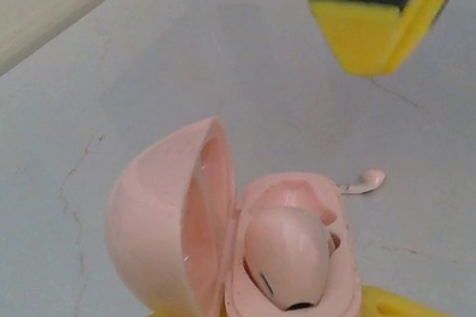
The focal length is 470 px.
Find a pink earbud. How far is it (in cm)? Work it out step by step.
Location: (287, 241)
Endpoints: (287, 207), (287, 309)
Size in the image = 309 - 207 = 102 px
Real size: about 1.4 cm
Distance = focal length * real size / size in the image = 470 * 1.4 / 102 = 6.5 cm
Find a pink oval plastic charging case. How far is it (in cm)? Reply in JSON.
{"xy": [178, 220], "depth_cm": 6.2}
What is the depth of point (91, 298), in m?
0.287
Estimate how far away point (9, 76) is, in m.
0.545
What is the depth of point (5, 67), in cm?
58.2
